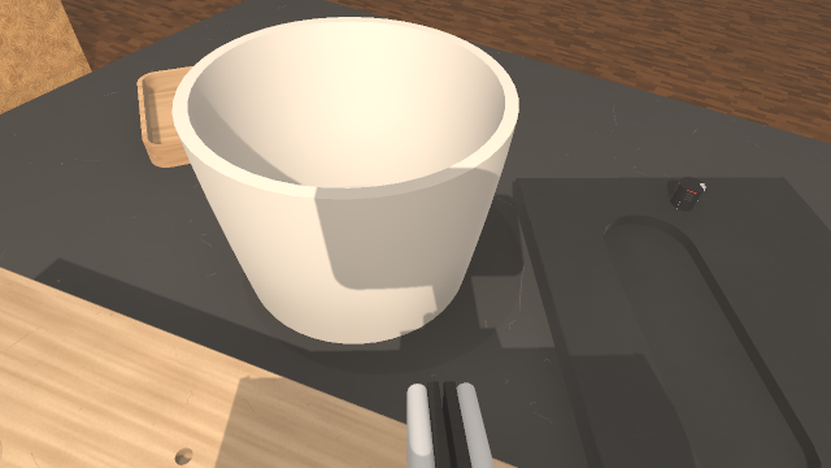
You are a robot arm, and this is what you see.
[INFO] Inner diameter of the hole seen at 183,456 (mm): 5
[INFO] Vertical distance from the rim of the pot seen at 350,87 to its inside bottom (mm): 81
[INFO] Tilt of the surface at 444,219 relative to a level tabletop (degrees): 85
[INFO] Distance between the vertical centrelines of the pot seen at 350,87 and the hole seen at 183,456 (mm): 111
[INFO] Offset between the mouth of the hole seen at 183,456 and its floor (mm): 4
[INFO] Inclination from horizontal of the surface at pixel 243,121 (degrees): 85
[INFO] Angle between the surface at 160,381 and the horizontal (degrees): 0
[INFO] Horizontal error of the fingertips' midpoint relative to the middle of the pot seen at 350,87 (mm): 115
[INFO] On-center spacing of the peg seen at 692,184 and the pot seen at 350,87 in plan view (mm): 157
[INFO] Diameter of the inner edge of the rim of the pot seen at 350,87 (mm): 106
